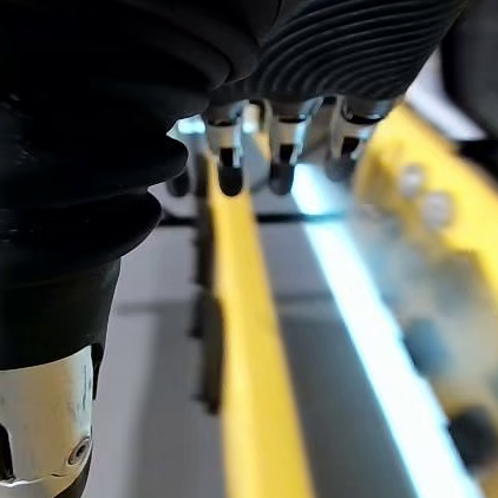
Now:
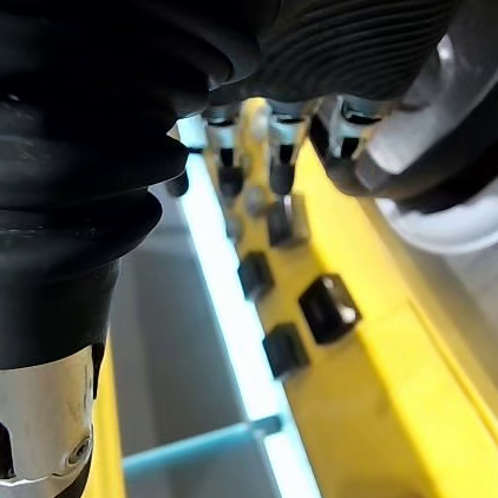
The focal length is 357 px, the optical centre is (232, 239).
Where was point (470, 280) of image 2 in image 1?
out of view
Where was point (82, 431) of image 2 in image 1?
on the gripper
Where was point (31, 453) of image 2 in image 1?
on the gripper
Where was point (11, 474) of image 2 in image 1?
on the gripper
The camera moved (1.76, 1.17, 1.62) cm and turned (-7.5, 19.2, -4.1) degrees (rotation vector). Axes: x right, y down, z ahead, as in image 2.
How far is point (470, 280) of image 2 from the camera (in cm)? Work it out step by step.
In image 1: out of view, so can't triangulate
Depth ≈ 69.5 cm
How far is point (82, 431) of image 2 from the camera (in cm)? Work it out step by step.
In image 1: it moves with the camera, so can't triangulate
Depth ≈ 9.8 cm
